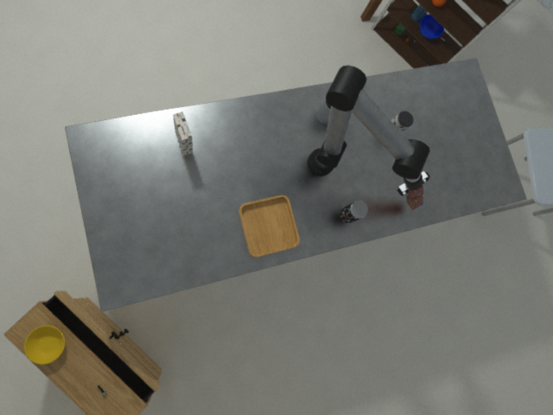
1. From the camera, how far is the tray near [269, 226]? No need to be exact.
1.5 metres
2. What is the distance between the camera and the can near [353, 212]? No need to be exact.
1.5 metres
3. Taking depth into account, what's the distance between the tray near [269, 226] and point [410, 158]? No need to be exact.
0.6 metres
4. Of point [378, 239] and the box near [183, 133], which sits deeper in the scene?
point [378, 239]
5. How far is point [460, 389] from where the picture was taken? No need to be exact.
2.4 metres
6. What is the depth separation between point [410, 158] and point [130, 82], the farther of the two? No need to be exact.
1.3 metres
7. In terms of depth, which comes first from the camera: point [331, 170] or point [171, 98]?
point [331, 170]
8. What's the camera's distance to point [261, 87]? No need to be exact.
2.6 metres
